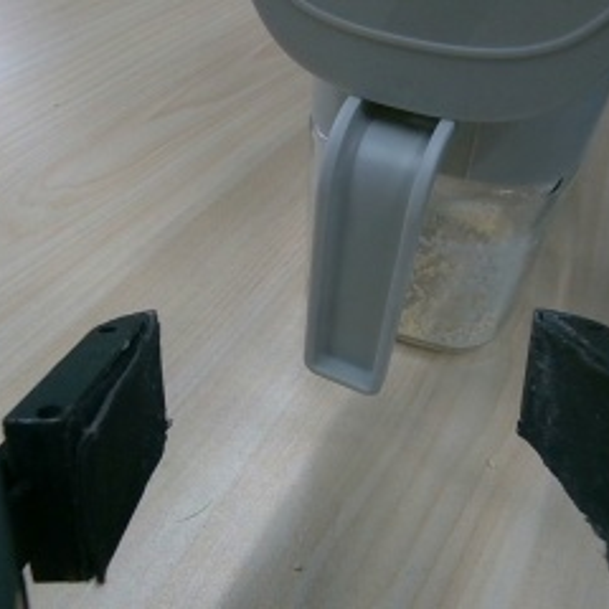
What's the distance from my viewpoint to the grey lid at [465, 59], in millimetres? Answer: 95 millimetres.
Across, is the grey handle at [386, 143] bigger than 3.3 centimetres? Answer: No.
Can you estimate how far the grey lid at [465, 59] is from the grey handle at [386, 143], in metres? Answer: 0.021 metres.
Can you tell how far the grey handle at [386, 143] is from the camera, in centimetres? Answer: 11.0 centimetres.
